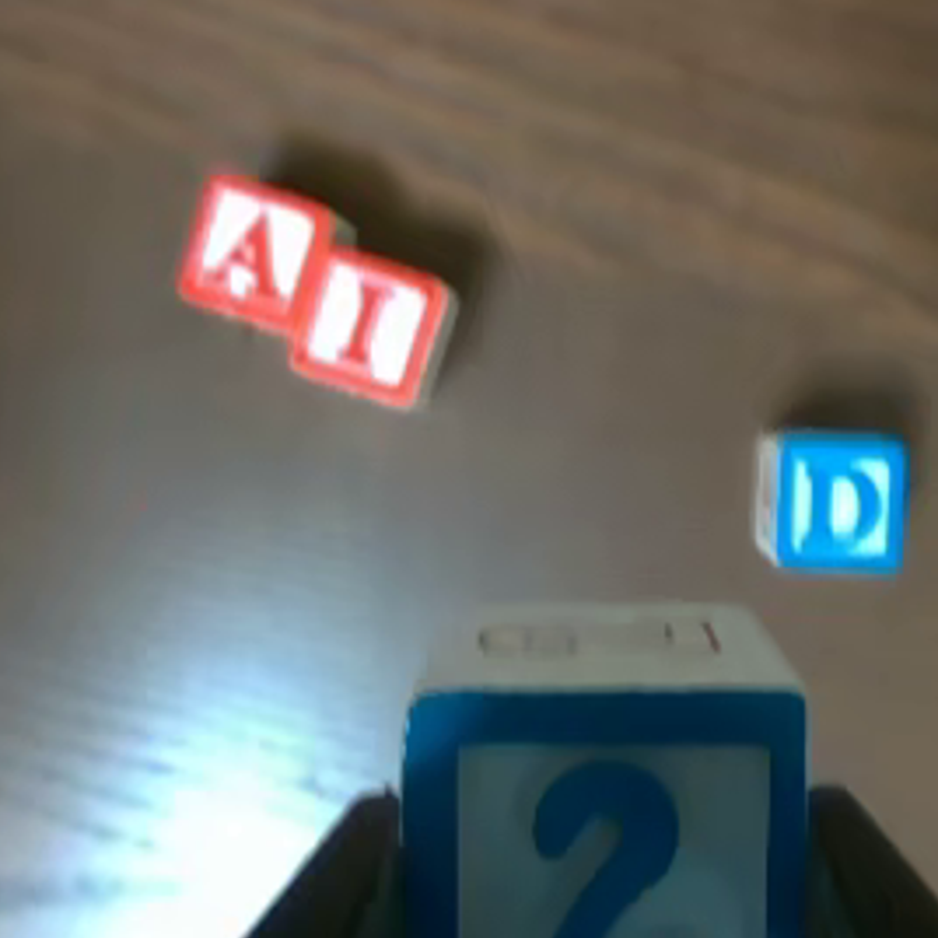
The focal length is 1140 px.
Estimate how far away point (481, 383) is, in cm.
29.3
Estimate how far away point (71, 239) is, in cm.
28.9
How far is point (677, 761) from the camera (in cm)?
8.0
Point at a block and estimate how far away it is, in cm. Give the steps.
Position in the image: (607, 715)
Edge pixels: (404, 836), (806, 836)
Size in the image = 806 − 404 = 402 px
Physical size ≈ 2.8 cm
Distance from the camera = focal length × physical size / size in the image = 1140 × 2.8 / 402 = 7.9 cm
